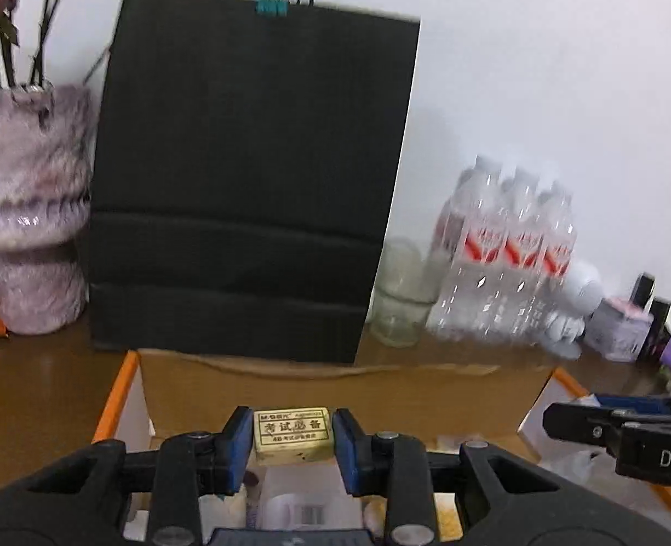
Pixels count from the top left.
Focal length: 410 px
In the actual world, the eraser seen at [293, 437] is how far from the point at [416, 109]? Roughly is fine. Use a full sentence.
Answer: The point at [416, 109] lies at a distance from the eraser seen at [293, 437] of about 41 cm.
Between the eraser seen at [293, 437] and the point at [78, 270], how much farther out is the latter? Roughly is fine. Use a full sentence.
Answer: Relative to the eraser seen at [293, 437], the point at [78, 270] is further back by 24 cm.
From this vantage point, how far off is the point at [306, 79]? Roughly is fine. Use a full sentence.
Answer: The depth at the point at [306, 79] is 31 cm.
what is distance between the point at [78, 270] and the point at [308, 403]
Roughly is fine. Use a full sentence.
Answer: The point at [308, 403] lies at a distance from the point at [78, 270] of about 28 cm.
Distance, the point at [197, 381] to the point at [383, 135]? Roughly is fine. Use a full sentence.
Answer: The estimated distance from the point at [383, 135] to the point at [197, 381] is 24 cm.
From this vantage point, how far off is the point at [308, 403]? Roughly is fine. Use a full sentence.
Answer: The point at [308, 403] is at a depth of 26 cm.
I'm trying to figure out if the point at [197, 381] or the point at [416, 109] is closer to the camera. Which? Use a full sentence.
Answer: Between the point at [197, 381] and the point at [416, 109], the one more in the foreground is the point at [197, 381].
